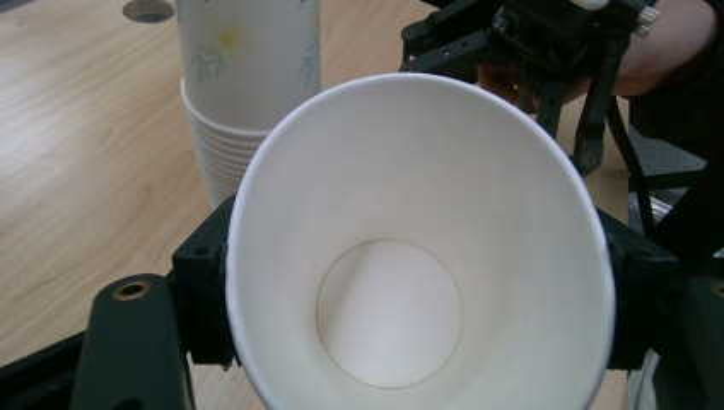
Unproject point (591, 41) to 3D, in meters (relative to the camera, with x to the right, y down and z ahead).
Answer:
(0.110, -0.077, 0.174)

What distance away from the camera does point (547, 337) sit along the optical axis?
0.245 feet

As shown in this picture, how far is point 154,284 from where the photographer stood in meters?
0.066

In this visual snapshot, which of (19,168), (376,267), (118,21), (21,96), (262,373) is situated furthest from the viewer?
(118,21)

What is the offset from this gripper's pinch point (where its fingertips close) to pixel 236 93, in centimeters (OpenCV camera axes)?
(-6.4, -5.4, 4.6)

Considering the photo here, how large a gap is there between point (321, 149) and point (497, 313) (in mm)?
59

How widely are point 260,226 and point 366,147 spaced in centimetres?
3.1

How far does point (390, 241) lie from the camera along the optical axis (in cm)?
12.4

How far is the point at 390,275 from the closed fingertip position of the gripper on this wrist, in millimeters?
17

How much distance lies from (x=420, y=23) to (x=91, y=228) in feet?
0.788

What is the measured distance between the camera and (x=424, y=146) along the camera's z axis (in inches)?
3.53

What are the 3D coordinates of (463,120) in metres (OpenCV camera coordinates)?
(0.023, -0.019, 0.082)

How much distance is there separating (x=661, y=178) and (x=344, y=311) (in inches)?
57.01

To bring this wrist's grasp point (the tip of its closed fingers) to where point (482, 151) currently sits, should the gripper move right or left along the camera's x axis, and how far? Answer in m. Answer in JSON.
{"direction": "right", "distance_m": 0.017}

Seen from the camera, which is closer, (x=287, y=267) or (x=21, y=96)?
(x=287, y=267)

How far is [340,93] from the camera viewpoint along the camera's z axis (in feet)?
0.256

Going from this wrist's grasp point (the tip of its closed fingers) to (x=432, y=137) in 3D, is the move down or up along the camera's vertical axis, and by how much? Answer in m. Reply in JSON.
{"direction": "up", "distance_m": 0.022}

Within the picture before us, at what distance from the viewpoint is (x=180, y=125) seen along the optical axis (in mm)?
301

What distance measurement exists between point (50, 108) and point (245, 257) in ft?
1.060

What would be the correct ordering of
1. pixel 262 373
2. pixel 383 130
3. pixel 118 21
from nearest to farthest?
1. pixel 262 373
2. pixel 383 130
3. pixel 118 21

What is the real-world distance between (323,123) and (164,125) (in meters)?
0.268

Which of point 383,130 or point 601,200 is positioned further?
point 601,200

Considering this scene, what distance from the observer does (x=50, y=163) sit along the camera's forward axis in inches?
10.22

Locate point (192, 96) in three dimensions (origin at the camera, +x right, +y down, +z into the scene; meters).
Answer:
(-0.078, -0.050, 0.171)

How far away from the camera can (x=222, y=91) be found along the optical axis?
0.159 m

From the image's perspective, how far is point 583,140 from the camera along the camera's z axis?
170 mm

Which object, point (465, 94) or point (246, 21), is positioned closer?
point (465, 94)
